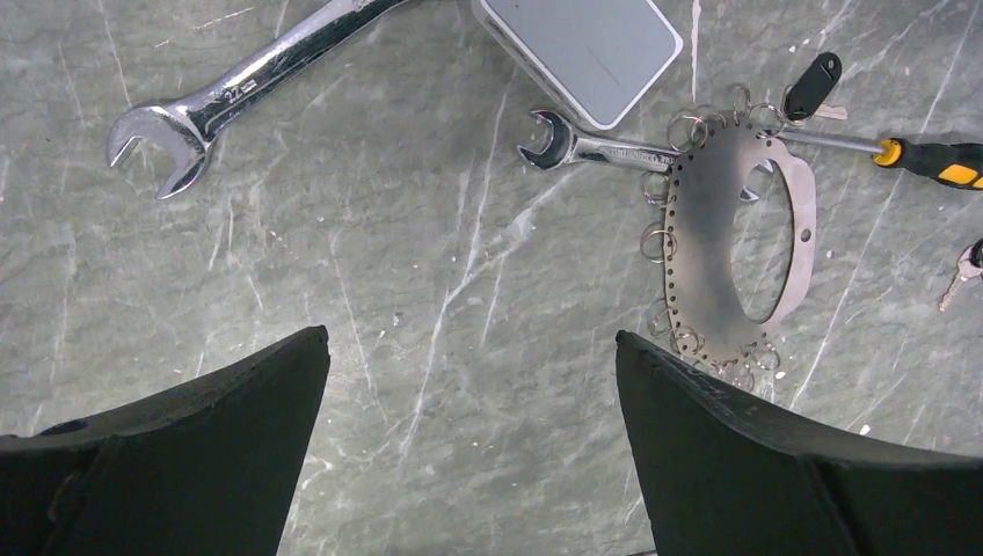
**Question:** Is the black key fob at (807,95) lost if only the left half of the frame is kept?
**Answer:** yes

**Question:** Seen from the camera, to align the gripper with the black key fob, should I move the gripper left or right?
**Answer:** right

